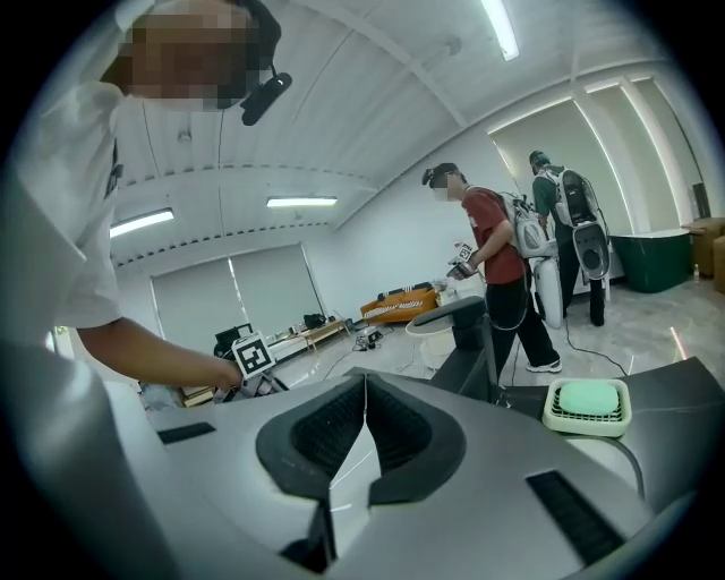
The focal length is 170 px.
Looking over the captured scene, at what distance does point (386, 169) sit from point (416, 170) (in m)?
0.54

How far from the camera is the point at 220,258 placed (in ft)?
9.53

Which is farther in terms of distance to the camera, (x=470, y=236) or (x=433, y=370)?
(x=470, y=236)

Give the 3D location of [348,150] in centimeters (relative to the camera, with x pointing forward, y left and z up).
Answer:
(200.1, 26.0, 197.1)

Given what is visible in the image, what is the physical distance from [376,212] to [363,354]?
278.3 cm

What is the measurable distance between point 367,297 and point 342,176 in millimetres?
2799

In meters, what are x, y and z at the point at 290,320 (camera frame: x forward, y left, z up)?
(3.733, 1.765, -0.692)

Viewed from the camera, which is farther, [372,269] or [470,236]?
[372,269]

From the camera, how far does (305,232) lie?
4.06 m

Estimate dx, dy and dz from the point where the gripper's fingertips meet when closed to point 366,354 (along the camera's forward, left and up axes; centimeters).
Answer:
(235.8, -0.2, -90.3)

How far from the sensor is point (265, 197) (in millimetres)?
2369

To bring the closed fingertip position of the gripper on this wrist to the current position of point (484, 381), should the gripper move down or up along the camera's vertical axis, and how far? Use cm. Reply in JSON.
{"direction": "down", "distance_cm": 6.5}

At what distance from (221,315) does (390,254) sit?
3730 millimetres

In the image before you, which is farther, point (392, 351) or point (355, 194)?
point (355, 194)

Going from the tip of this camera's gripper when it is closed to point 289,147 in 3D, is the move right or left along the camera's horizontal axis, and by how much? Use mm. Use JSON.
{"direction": "left", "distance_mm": 930}

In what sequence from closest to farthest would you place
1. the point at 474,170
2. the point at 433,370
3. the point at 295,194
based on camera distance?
the point at 433,370, the point at 474,170, the point at 295,194

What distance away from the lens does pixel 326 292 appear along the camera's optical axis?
423.4cm

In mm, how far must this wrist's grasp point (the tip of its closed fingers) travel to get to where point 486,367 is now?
184

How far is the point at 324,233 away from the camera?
437.7cm

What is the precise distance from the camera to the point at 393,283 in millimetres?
3657

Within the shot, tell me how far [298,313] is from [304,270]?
1.07 meters

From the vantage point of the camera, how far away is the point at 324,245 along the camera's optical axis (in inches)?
170.82

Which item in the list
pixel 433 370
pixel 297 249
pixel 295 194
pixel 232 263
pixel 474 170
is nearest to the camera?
pixel 433 370

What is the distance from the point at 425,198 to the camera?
262.5 cm

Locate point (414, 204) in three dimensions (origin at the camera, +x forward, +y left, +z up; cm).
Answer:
(280.3, -84.1, 152.9)

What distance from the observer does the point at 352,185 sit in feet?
8.72

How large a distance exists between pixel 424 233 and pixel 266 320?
11.950 feet
